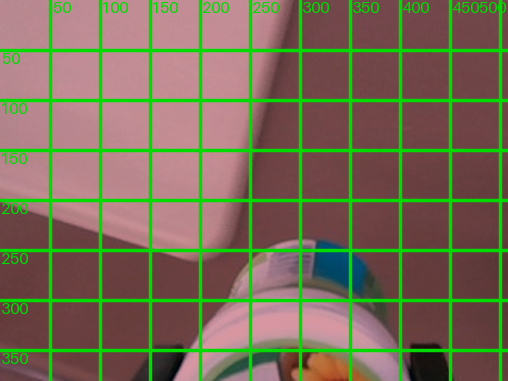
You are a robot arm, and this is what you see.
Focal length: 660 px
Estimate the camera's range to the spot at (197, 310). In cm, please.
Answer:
The camera is 56.2cm from the spot at (197, 310).
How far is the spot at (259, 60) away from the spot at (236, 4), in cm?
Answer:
Roughly 4.4cm in a straight line.
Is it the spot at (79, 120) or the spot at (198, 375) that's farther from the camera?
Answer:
I think the spot at (79, 120).
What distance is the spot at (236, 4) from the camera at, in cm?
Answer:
It's roughly 47.7cm from the lens.
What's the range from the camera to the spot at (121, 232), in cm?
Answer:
Looks like 55.4cm.
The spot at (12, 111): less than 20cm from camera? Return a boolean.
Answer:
false
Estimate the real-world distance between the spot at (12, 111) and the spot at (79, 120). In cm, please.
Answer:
~5.6cm
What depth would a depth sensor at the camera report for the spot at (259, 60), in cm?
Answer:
The spot at (259, 60) sits about 48.5cm away.
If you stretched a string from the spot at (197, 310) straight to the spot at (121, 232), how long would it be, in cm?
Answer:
roughly 8.9cm
